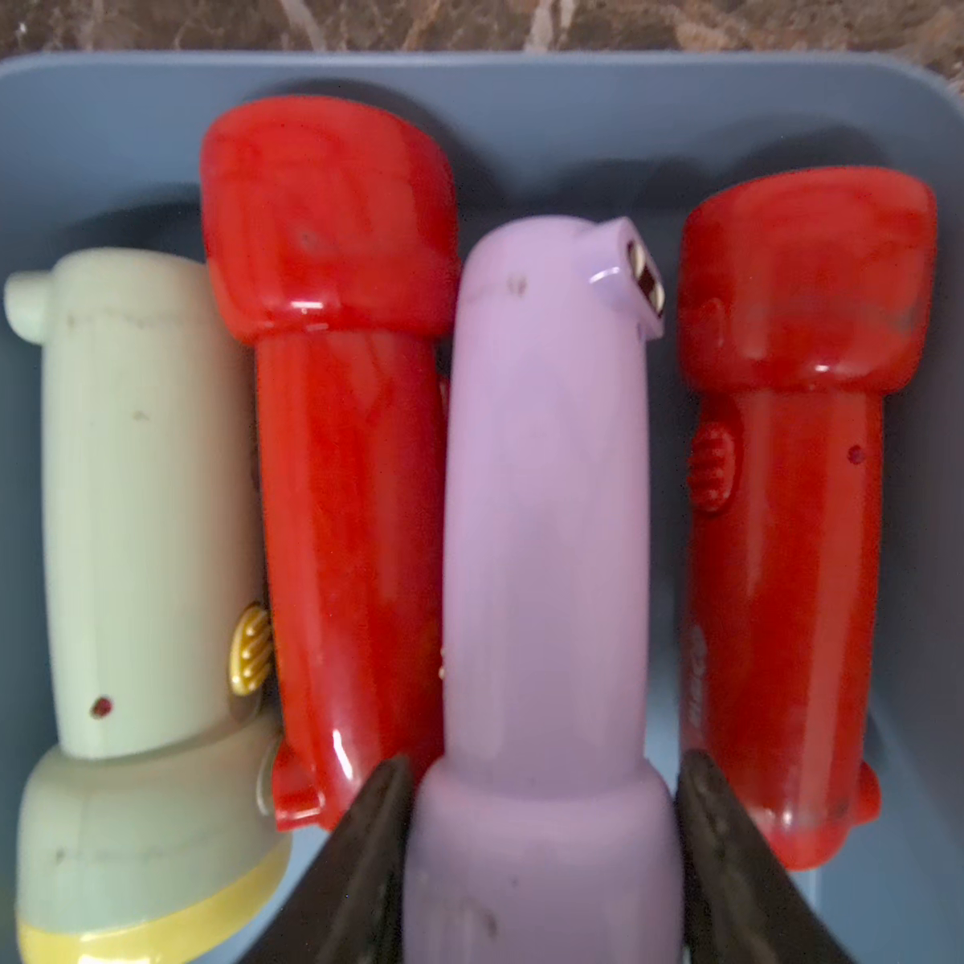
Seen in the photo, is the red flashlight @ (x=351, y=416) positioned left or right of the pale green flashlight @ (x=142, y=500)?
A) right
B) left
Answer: A
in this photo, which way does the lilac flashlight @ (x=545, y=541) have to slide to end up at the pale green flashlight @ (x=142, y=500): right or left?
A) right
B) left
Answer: B
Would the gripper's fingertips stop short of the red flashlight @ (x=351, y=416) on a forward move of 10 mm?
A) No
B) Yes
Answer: B
